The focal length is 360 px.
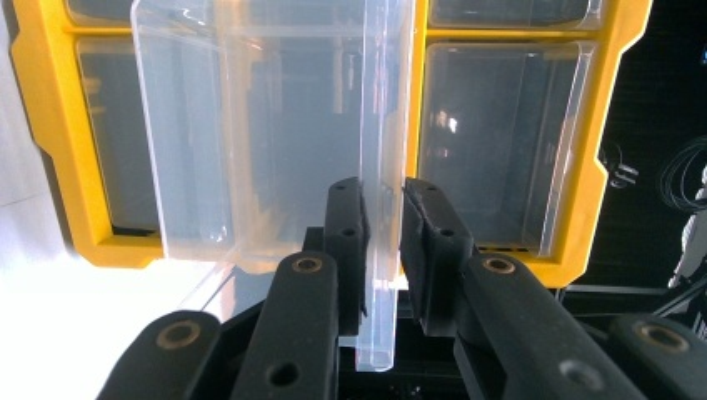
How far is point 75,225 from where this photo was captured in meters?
0.215

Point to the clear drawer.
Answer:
[250,125]

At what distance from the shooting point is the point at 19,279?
0.648ft

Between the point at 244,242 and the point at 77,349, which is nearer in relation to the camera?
the point at 244,242

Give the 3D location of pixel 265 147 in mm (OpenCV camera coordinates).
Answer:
(-44, -27, 184)

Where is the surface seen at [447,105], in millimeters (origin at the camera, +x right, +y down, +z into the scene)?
(51, -50, 193)

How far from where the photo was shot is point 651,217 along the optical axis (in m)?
1.060

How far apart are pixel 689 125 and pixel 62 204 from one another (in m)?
1.306

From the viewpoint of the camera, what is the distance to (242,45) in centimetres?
17.1

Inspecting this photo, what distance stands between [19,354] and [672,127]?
4.292 feet

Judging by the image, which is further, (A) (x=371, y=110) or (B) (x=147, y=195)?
(B) (x=147, y=195)

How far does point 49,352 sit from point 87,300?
36 millimetres

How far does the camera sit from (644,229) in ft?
3.533

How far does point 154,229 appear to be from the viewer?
228 mm

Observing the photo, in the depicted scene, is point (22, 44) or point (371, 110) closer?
point (371, 110)

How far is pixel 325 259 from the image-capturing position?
0.243 ft

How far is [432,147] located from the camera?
201 mm

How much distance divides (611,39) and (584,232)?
92mm
